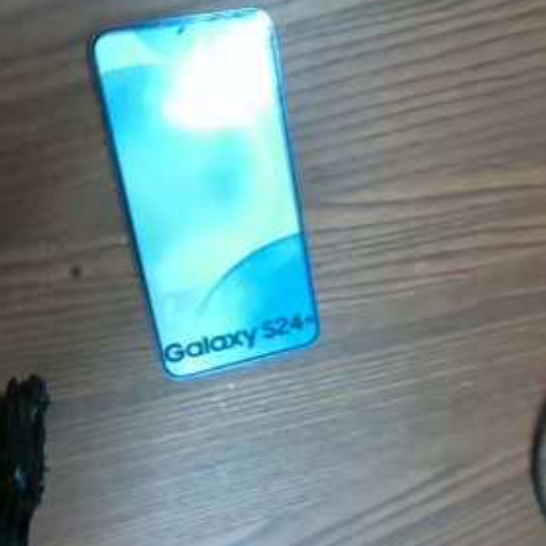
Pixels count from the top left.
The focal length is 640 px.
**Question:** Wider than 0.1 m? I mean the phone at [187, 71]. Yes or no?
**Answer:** no

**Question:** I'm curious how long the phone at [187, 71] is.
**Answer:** roughly 15.5 cm

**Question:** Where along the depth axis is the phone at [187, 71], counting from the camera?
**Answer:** roughly 27.0 cm

